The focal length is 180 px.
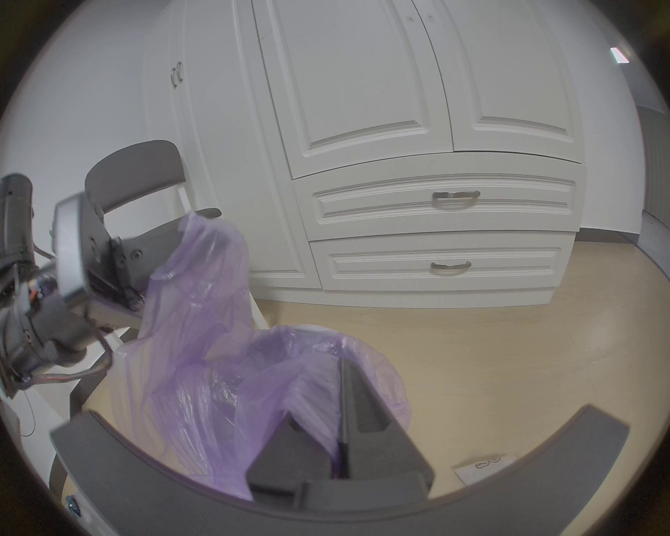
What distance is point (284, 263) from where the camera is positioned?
2.034 ft

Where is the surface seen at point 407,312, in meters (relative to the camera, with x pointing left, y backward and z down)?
(-0.236, -0.550, 0.140)

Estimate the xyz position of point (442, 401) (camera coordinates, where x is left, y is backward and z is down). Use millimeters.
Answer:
(-228, -293, 281)

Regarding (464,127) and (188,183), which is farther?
(188,183)

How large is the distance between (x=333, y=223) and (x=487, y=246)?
410 mm

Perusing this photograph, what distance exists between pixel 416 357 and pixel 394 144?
1.660ft

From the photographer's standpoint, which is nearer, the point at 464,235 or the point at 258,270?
the point at 464,235

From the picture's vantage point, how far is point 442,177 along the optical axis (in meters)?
0.334

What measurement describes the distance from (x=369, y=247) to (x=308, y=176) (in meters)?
0.248

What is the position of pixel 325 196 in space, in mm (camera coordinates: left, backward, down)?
(23, -447, -184)

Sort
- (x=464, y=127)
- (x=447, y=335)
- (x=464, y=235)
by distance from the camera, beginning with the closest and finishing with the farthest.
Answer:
1. (x=464, y=127)
2. (x=464, y=235)
3. (x=447, y=335)

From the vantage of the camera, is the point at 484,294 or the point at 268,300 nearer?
the point at 484,294

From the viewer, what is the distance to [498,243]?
356 millimetres

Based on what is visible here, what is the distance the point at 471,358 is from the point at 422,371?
0.133 m

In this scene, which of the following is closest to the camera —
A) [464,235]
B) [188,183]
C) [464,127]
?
[464,127]

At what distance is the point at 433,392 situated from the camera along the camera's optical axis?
0.317 metres

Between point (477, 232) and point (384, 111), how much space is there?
351mm

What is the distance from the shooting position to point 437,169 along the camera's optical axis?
330 millimetres

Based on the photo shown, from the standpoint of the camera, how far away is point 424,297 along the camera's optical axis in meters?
0.518

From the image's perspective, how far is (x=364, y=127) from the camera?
0.337 meters

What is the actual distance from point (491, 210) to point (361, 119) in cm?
36.0

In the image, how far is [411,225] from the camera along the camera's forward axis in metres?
0.414

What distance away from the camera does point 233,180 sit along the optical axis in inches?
19.99
